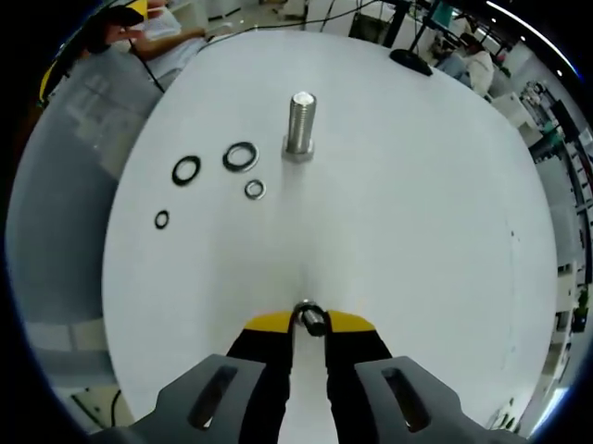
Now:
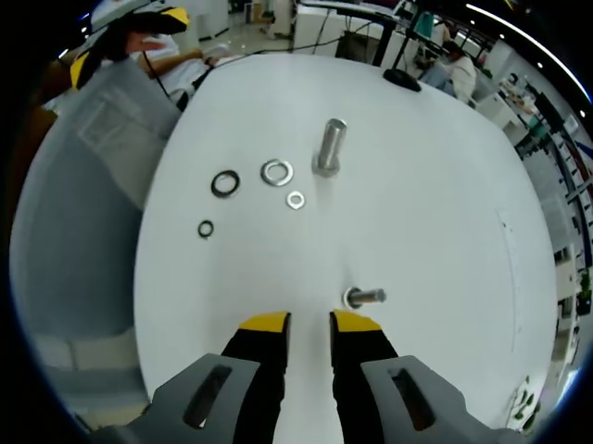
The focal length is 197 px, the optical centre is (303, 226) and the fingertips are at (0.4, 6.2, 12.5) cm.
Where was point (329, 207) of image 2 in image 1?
[297, 197]
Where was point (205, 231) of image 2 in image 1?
[162, 222]
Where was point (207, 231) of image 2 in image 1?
[163, 222]
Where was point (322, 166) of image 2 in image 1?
[292, 150]
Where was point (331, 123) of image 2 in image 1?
[295, 98]
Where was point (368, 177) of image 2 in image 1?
[352, 164]
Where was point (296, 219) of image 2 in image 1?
[257, 209]
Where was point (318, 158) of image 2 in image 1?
[287, 141]
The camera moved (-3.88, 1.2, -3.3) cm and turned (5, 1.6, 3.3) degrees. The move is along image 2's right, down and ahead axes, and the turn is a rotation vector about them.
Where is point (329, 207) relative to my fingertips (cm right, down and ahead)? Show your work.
Same point in image 1: (297, 197)
Lens distortion: small
Without the rotation = (297, 197) rotated by (-5, -1.6, -3.3) degrees = (290, 215)
Shift in x = 290 - 329 = -39 px
Pixels from centre = 290 - 303 = -13 px
Depth = (focal length * move right - pixels from centre * move ahead) / shift = (197 * (-3.88) - (-13) * (-3.3)) / (-39) = (-764.36 - 42.9) / (-39) = -807.26 / (-39) = 20.7 cm
Right of the camera = (x - centre x) * depth / focal length = (329 - 303) * 20.7 / 197 = 2.7 cm
Down from the camera = (y - centre y) * depth / focal length = (207 - 226) * 20.7 / 197 = -2.0 cm
Offset = (right, down, depth) - fingertips = (2.7, -2.0, 20.7) - (0.4, 6.2, 12.5) = (2.3, -8.2, 8.2) cm
If I closed now, would that point be between the fingertips? no
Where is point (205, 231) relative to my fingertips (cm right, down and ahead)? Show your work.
Same point in image 1: (162, 222)
Lens distortion: too large to triangulate
Depth by eye ≈ 17.8 cm
Right of the camera ≈ -9.7 cm
Down from the camera ≈ 0.5 cm
Offset = (right, down, depth) - fingertips = (-9.7, 0.5, 17.8) - (0.4, 6.2, 12.5) = (-10.1, -5.7, 5.3) cm
If I closed now, would that point be between the fingertips? no
